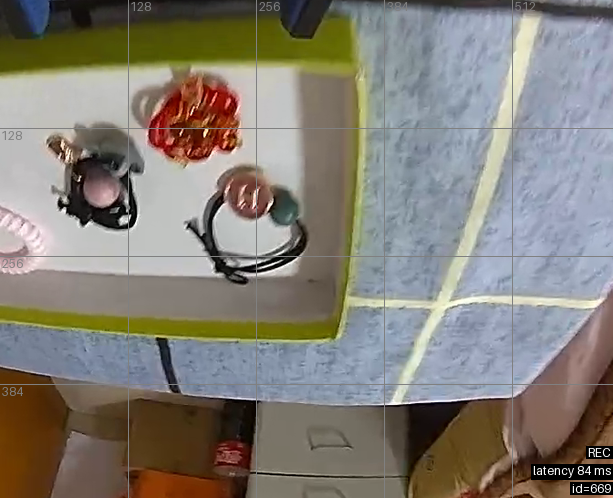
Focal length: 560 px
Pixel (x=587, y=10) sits 6.5 in from the camera.
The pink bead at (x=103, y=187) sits 8.4 in from the camera.
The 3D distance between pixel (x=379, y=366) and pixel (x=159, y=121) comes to 8.6 in.
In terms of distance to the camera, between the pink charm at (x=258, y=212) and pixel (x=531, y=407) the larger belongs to pixel (x=531, y=407).
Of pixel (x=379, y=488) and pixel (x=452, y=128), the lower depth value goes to pixel (x=452, y=128).
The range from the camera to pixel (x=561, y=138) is 8.2 in.
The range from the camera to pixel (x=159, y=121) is 7.4 in.
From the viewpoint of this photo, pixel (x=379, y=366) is 13.6 in away.
